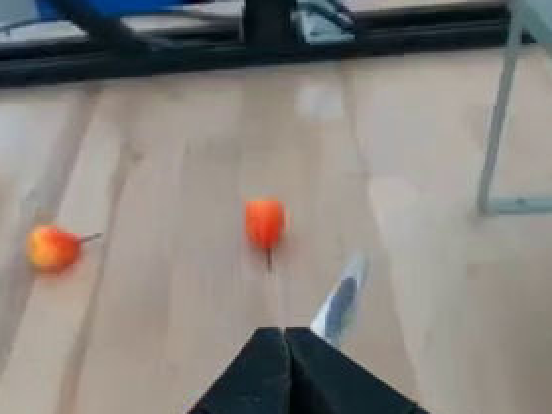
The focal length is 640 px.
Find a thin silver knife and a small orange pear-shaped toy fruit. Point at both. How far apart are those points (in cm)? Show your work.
Thin silver knife: at (347, 288), depth ≈ 39.8 cm
Small orange pear-shaped toy fruit: at (54, 247), depth ≈ 43.0 cm
Gap in the image plane ≈ 19.4 cm
Depth gap = 43.0 - 39.8 = 3.2 cm
Total distance = √(gap in the image plane² + depth gap²) = √(19.4² + 3.2²) = 19.7 cm
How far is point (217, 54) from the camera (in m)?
0.649
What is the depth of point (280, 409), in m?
0.073
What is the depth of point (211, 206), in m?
0.480
